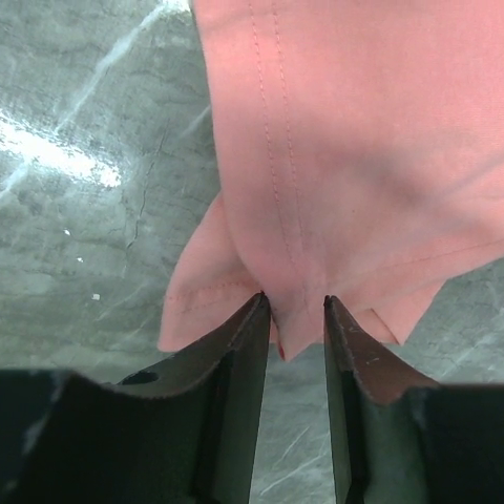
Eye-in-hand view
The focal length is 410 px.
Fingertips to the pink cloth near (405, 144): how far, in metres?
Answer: 0.067 m
